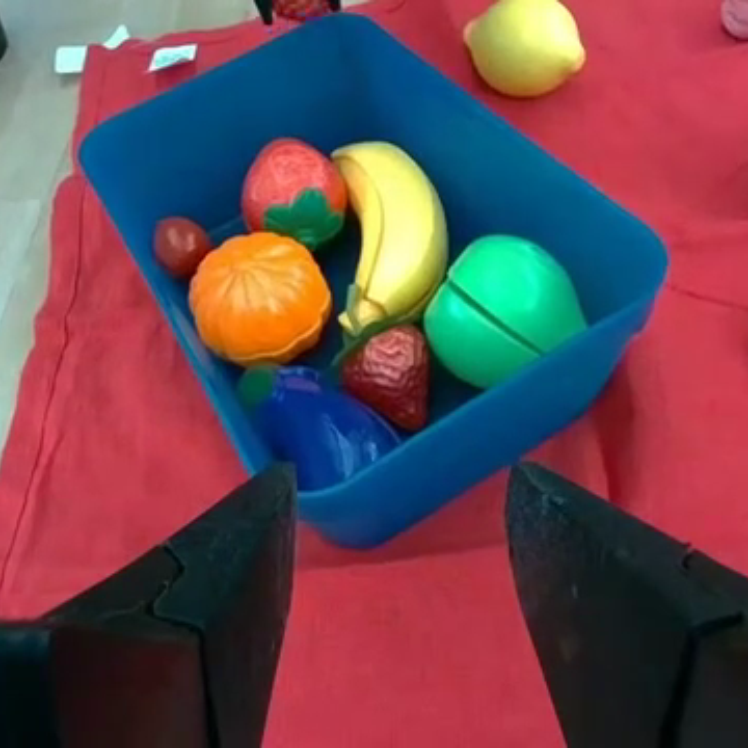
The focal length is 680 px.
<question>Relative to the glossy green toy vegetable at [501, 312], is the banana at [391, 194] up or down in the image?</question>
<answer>up</answer>
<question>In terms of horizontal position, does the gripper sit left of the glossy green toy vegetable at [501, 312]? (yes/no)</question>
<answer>yes</answer>
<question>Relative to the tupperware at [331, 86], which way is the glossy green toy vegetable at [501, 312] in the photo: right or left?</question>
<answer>right</answer>
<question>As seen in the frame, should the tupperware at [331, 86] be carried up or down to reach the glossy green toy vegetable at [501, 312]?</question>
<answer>down</answer>
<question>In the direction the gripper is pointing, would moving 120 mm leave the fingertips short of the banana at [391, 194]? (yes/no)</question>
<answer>yes</answer>
